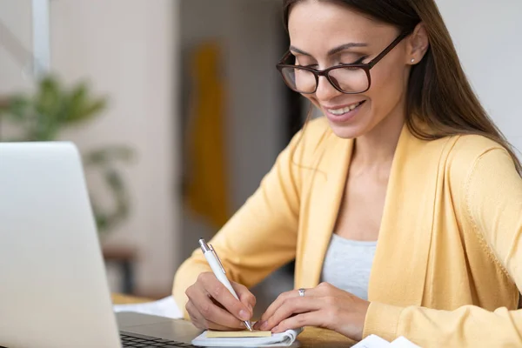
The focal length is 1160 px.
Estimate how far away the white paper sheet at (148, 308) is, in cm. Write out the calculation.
Edges: (113, 305), (183, 312)
True span: about 9.7 cm
Span in pixels = sqrt((183 - 113)^2 + (312 - 305)^2) = 70 px
Depth = focal length * true span / span in pixels = 1160 * 9.7 / 70 = 160.7 cm
